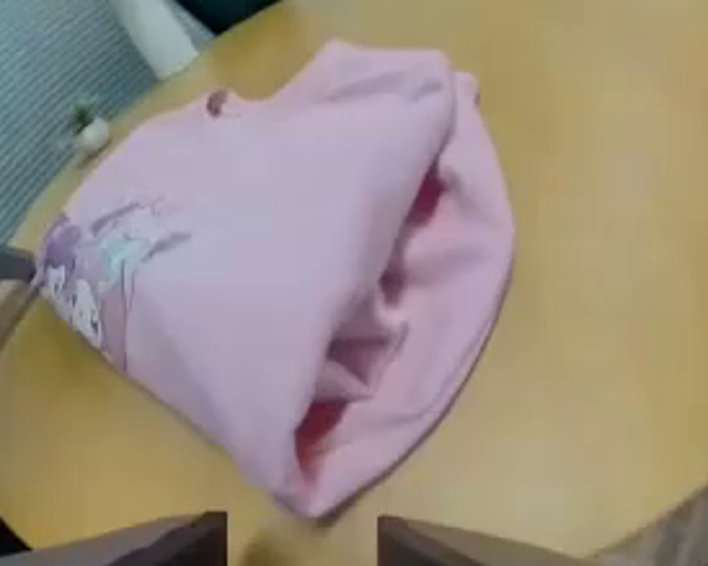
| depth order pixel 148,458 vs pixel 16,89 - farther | Pixel 16,89. |
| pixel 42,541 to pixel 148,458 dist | 0.087 meters. |
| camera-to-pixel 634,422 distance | 0.108 meters. |
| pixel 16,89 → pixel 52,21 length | 0.217 meters. |
